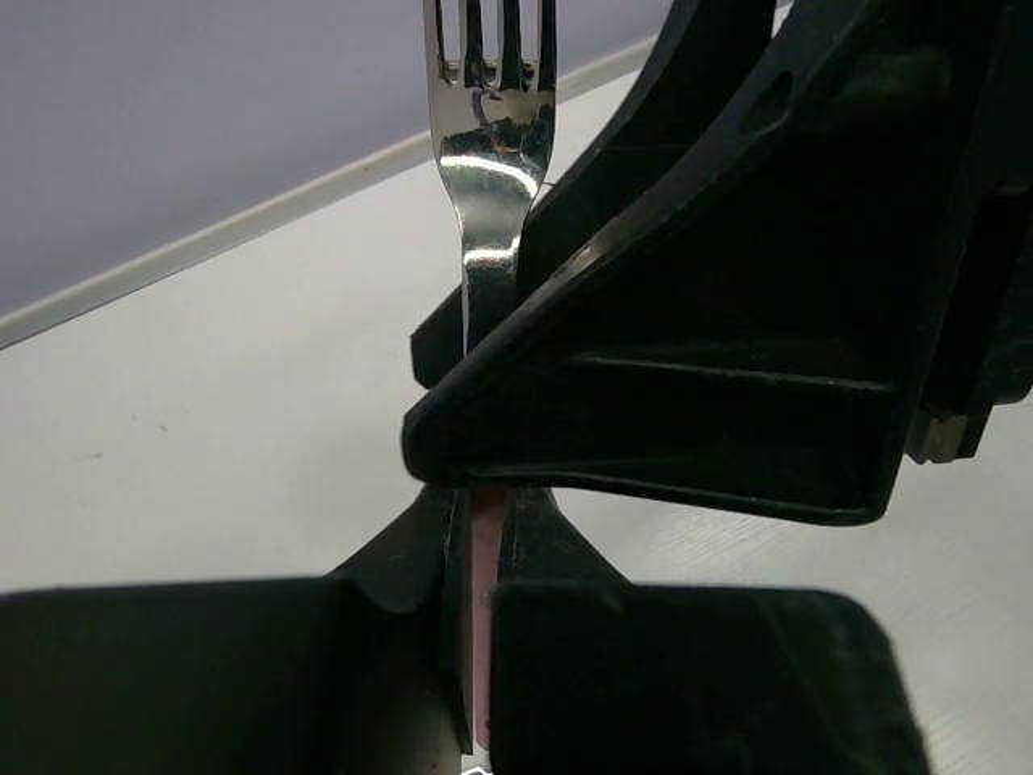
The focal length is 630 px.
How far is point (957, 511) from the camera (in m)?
0.409
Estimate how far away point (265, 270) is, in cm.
52.1
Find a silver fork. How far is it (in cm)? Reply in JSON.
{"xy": [493, 108], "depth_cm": 12.2}
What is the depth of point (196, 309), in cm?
50.8
